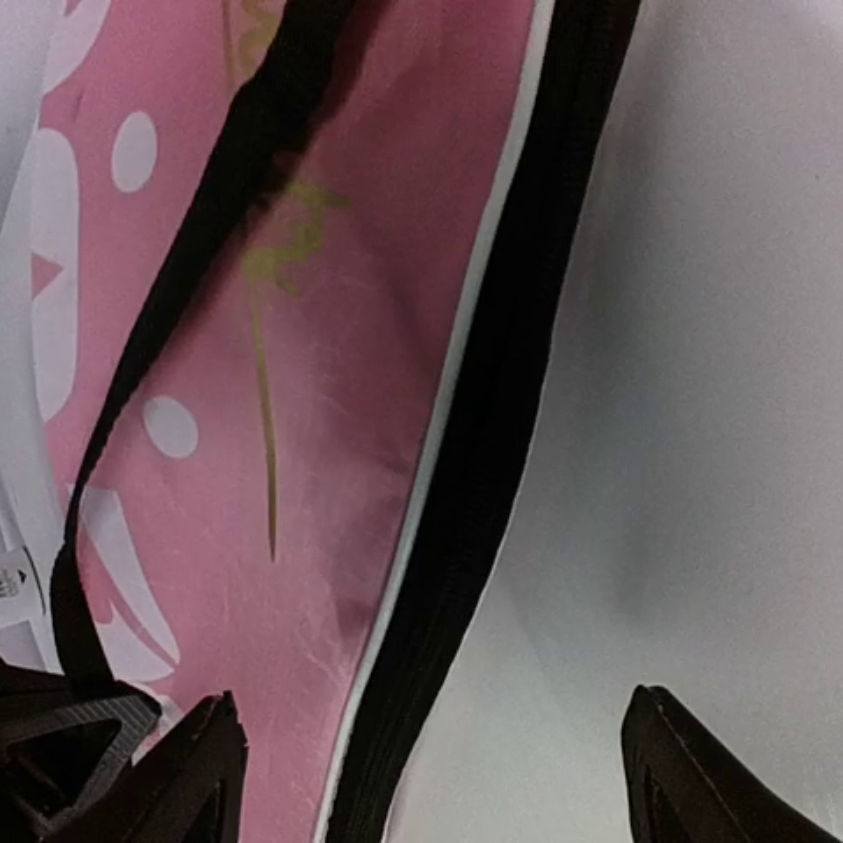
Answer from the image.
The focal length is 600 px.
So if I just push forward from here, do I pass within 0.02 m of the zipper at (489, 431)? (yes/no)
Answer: No.
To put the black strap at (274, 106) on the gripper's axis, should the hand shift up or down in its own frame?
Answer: Up.
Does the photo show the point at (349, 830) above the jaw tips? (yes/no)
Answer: No.
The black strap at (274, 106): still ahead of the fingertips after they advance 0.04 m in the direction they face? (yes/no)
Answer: Yes.
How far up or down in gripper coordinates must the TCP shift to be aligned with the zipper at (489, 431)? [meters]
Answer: 0.034 m up.
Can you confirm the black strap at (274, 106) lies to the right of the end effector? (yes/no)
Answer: No.
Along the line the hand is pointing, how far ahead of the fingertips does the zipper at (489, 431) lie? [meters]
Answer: Approximately 0.045 m.
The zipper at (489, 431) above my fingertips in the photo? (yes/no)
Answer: Yes.
